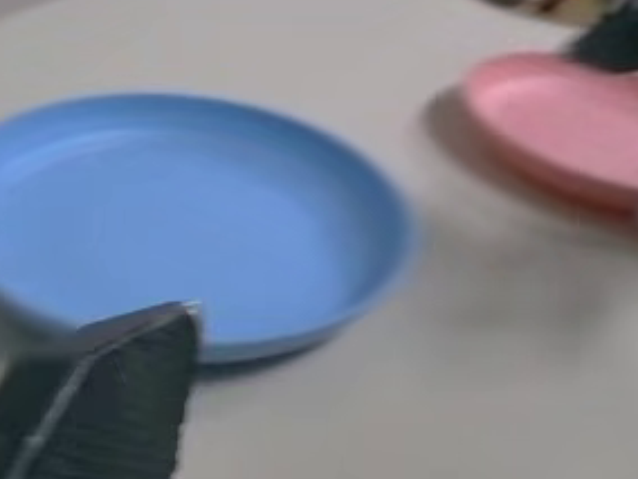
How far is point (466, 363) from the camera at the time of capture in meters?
0.346

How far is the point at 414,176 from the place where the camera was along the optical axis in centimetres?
47.1

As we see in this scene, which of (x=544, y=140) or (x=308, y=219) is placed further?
(x=544, y=140)

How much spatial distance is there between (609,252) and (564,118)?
151mm

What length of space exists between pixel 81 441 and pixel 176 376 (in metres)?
0.020

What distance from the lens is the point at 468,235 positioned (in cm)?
42.8

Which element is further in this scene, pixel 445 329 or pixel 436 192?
pixel 436 192

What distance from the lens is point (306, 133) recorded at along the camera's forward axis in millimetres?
441

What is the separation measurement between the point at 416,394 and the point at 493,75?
0.304 meters

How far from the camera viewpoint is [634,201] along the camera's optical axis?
17.74 inches

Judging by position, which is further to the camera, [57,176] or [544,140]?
[544,140]

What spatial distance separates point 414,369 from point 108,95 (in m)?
0.205

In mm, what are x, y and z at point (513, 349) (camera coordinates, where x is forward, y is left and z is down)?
(357, -80, 45)

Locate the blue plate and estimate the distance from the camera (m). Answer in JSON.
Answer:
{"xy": [169, 210], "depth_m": 0.400}

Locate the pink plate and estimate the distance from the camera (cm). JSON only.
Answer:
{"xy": [582, 133], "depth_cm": 54.0}

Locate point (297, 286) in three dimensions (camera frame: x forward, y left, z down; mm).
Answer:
(364, 7, 19)

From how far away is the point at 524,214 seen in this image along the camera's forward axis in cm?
45.3

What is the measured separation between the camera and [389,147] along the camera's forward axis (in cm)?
49.4

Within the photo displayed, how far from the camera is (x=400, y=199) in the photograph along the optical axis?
1.300 feet
